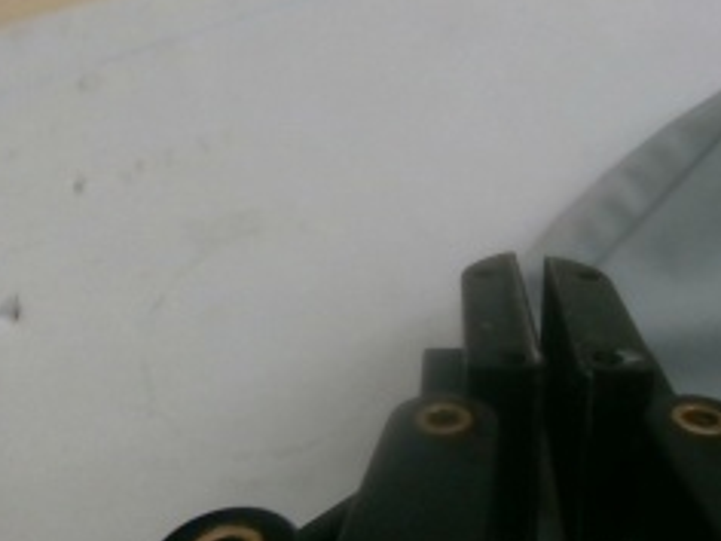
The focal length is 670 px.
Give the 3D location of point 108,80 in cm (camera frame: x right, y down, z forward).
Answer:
(-6.2, -4.8, 18.1)

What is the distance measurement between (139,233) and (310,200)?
3.7cm

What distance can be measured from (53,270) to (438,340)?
0.083m

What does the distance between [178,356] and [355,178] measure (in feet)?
0.175

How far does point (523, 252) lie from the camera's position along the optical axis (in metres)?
0.129

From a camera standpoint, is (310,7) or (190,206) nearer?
(190,206)

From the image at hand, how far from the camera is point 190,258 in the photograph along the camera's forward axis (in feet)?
0.483

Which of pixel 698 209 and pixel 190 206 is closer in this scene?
pixel 698 209

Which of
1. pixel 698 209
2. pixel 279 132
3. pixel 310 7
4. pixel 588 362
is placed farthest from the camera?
pixel 310 7

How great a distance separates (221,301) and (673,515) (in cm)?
10.0

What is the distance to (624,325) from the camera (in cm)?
8.0

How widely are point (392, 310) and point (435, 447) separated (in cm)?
6.6

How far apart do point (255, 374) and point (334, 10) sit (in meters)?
0.105

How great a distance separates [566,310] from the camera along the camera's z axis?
0.085 meters

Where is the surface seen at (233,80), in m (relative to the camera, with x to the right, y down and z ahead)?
(-0.031, -0.047, 0.174)

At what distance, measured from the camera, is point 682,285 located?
109 mm

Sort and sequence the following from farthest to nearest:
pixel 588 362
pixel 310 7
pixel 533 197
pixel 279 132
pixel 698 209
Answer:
pixel 310 7 → pixel 279 132 → pixel 533 197 → pixel 698 209 → pixel 588 362

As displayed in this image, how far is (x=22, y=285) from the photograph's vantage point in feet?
0.492

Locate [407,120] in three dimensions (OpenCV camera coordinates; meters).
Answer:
(0.012, -0.035, 0.159)

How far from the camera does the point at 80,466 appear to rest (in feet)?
0.414

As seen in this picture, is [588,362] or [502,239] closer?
[588,362]

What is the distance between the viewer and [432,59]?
0.554 ft

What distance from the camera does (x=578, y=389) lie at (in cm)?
7.4
